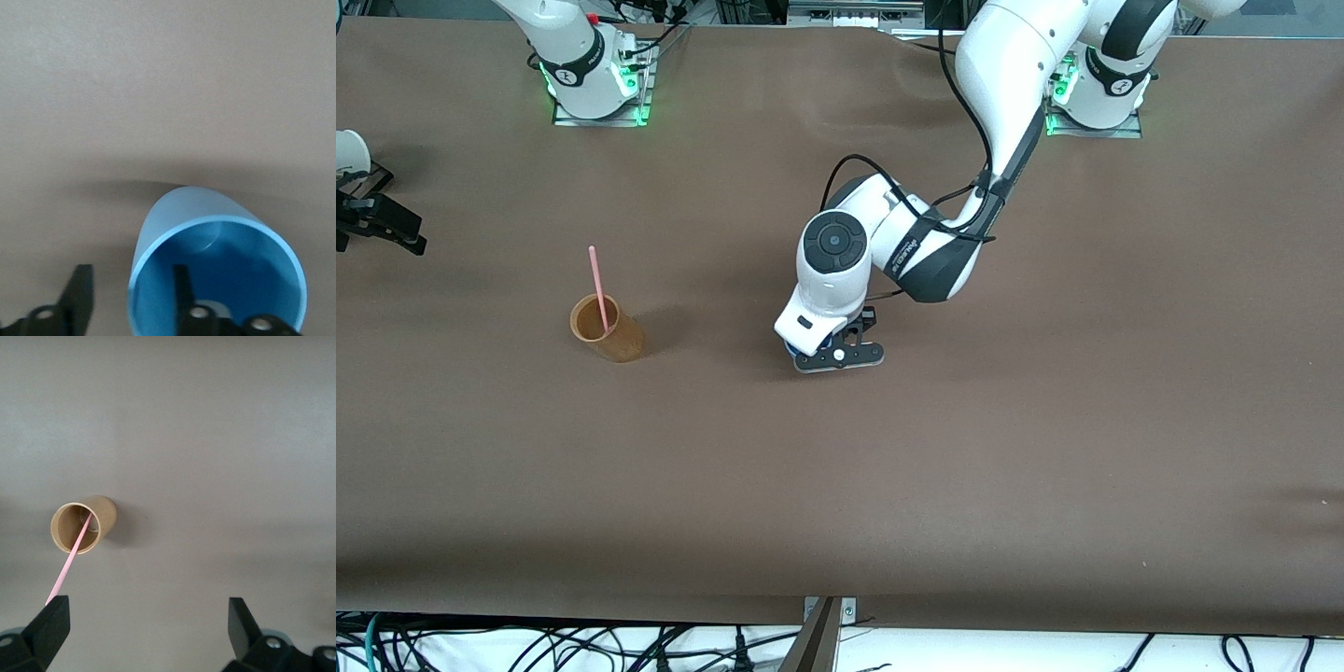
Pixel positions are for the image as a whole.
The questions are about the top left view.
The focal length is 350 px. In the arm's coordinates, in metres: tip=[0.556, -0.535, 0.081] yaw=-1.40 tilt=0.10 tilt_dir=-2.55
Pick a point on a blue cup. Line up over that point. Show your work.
Blue cup: at (218, 289)
Where the gripper would land: (131, 285)
Error right in the picture ≈ 0.052 m
Error up in the picture ≈ -0.030 m
Picture right, in the arm's axes = (cos(yaw), sin(yaw)) = (cos(-1.40), sin(-1.40)) = (0.170, -0.985)
Picture up, in the arm's axes = (-sin(yaw), cos(yaw)) = (0.985, 0.170)
Move = error right · picture right + error up · picture up = 0.052 · (0.170, -0.985) + (-0.030) · (0.985, 0.170) = (-0.021, -0.056) m
Target = tip + move = (0.556, -0.535) + (-0.021, -0.056) = (0.535, -0.591) m
Distance to move = √((-0.021)² + (-0.056)²) = 0.060 m
Lined up before the move (within 0.02 m)? 0.060 ≥ 0.02, so no
